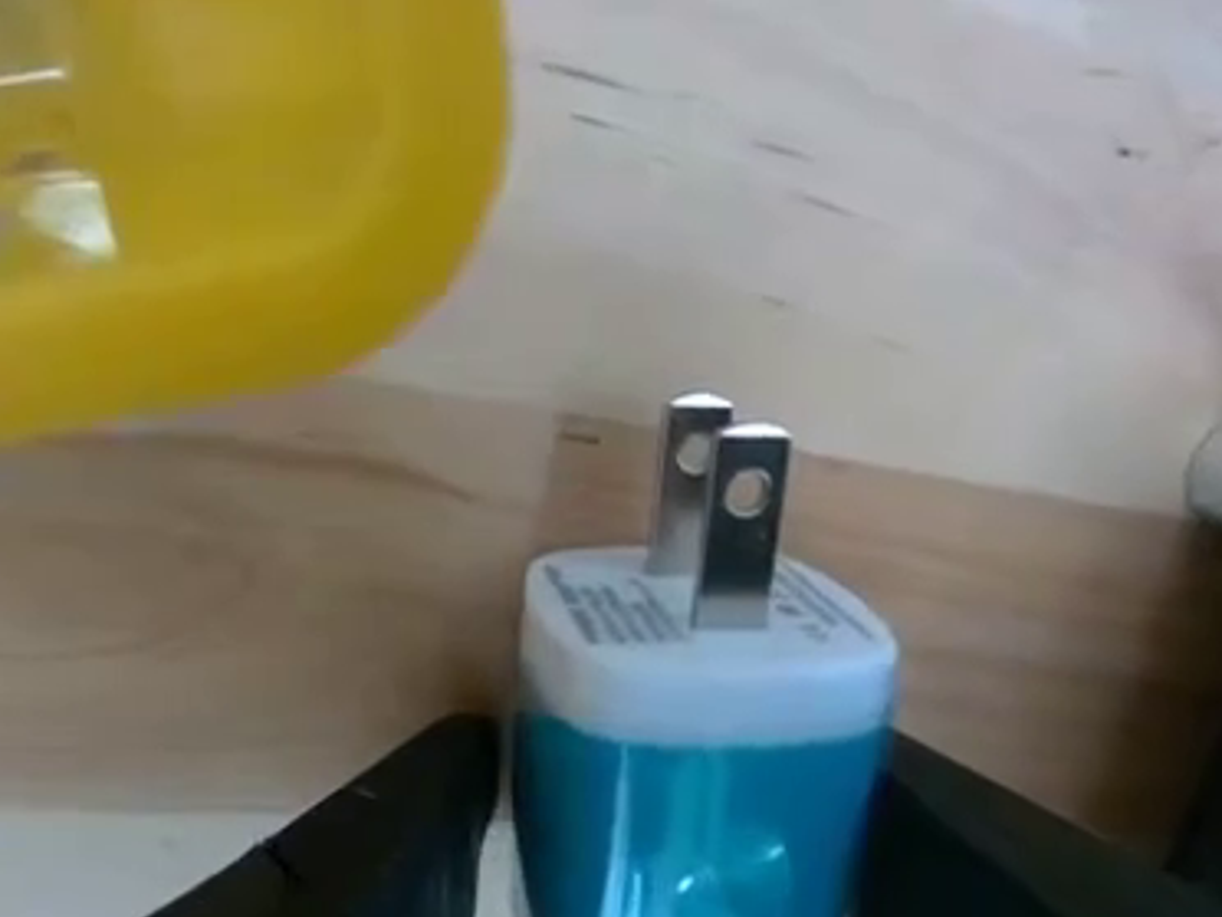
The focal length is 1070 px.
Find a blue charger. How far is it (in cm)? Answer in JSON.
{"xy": [698, 787], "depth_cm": 8.4}
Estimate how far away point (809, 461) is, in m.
0.11
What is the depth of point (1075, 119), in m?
0.10
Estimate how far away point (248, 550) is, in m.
0.09
